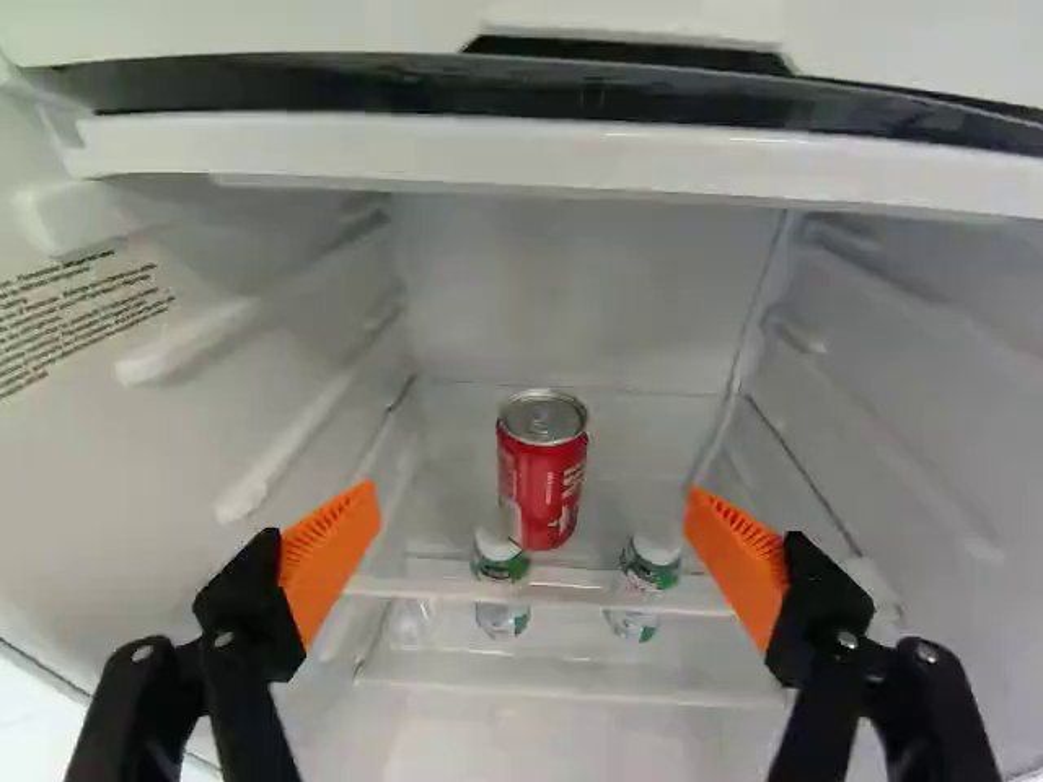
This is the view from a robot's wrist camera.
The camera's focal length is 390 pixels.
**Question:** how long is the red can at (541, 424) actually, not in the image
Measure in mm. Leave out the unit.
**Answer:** 110

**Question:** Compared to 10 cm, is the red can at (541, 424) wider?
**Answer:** no

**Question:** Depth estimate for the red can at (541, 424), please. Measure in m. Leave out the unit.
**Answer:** 0.241

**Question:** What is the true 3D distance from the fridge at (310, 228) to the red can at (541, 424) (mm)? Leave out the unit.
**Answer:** 192

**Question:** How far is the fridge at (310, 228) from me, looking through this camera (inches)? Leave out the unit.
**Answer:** 9.7

